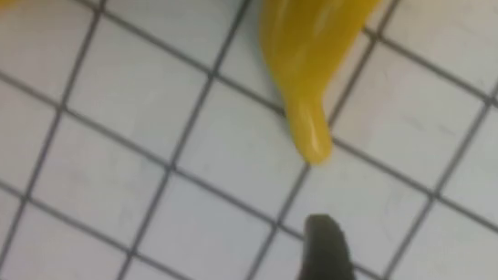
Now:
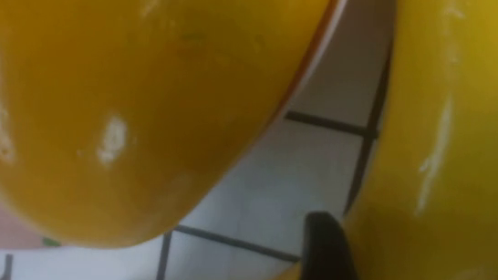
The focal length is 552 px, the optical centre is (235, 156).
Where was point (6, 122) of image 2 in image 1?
out of view
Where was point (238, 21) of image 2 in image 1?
out of view
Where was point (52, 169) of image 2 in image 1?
out of view
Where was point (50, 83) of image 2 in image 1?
out of view
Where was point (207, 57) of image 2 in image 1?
out of view
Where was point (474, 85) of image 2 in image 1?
out of view
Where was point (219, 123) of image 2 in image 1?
out of view
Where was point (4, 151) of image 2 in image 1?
out of view
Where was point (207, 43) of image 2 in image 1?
out of view
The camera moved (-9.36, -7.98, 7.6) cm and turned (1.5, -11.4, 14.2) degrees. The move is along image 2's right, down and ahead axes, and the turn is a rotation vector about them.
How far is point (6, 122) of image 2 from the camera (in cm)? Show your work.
Match in image 1: out of view, so can't triangulate
Depth by eye ≈ 8.4 cm
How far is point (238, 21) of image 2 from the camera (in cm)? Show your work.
Match in image 1: out of view, so can't triangulate
Depth by eye ≈ 8.2 cm
